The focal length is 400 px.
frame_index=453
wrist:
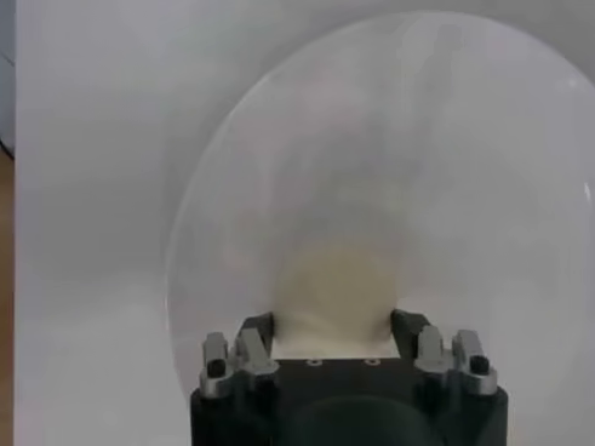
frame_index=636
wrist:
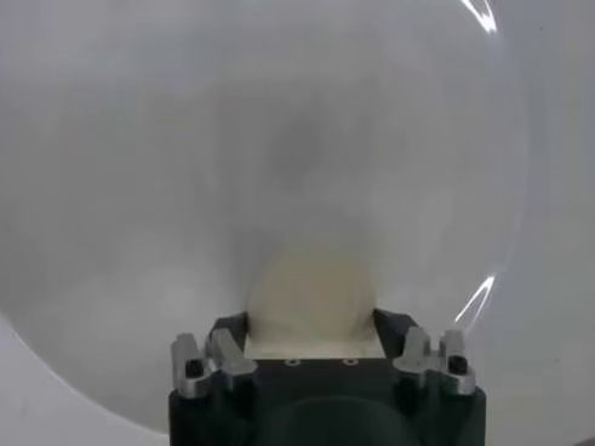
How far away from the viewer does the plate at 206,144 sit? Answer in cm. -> 22.1 centimetres.
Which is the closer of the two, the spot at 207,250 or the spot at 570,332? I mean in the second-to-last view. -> The spot at 207,250.
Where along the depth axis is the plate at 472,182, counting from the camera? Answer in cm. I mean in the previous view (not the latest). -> 25.0 centimetres.
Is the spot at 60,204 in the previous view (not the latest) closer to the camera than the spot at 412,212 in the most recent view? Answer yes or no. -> Yes.
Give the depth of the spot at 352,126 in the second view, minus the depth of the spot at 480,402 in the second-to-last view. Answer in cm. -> 10.5 centimetres.
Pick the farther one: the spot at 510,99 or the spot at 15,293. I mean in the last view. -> The spot at 510,99.
